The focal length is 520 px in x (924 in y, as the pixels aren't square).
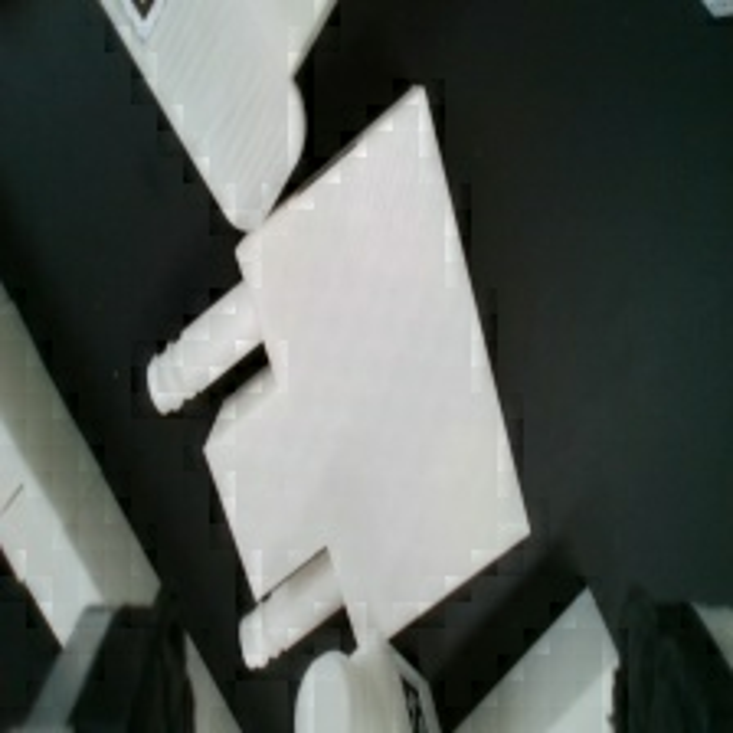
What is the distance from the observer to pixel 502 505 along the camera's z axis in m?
0.192

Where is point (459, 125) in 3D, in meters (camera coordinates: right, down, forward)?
(0.034, -0.051, 0.201)

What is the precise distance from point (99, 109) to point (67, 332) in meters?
0.052

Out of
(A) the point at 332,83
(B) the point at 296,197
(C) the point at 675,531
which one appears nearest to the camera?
(B) the point at 296,197

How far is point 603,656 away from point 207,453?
0.530ft

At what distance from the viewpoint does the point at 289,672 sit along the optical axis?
235 mm

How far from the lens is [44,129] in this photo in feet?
0.643

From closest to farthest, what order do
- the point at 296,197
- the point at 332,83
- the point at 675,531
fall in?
the point at 296,197, the point at 332,83, the point at 675,531

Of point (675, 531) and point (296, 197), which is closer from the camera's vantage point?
point (296, 197)

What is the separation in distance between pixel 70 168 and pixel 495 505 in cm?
17.7

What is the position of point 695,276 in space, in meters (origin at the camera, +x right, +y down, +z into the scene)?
(0.133, -0.020, 0.214)

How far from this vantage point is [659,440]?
0.736ft

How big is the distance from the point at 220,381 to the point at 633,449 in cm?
17.7

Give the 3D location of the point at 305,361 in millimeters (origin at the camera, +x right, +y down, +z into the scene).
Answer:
(-23, 0, 182)

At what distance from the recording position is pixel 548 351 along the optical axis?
8.52 inches

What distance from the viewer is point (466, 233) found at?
20.7 cm

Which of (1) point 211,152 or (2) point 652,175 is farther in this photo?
(2) point 652,175

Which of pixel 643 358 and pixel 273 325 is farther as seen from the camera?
pixel 643 358

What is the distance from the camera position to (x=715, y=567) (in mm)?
235

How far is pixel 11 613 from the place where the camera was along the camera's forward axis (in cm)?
22.7

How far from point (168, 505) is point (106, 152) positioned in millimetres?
84

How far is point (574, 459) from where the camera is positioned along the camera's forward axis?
0.224 metres

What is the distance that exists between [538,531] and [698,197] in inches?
3.95
